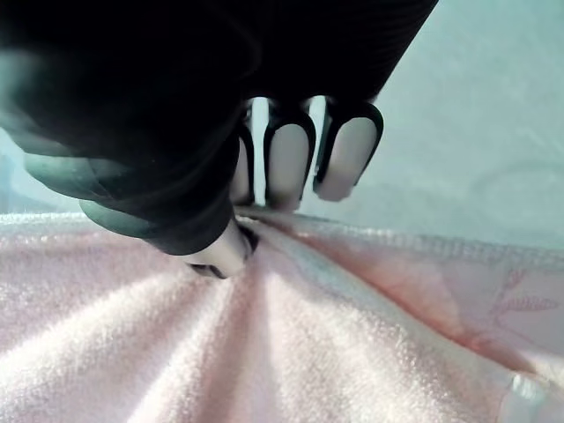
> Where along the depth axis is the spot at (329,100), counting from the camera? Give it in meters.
The depth is 0.090 meters.
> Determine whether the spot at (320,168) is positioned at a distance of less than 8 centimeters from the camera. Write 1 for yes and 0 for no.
0
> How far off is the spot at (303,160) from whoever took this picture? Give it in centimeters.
Roughly 10.4 centimeters from the viewpoint.
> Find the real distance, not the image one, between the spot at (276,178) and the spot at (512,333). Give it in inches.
approx 6.1 inches
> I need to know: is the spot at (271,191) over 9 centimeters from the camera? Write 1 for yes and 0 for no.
1
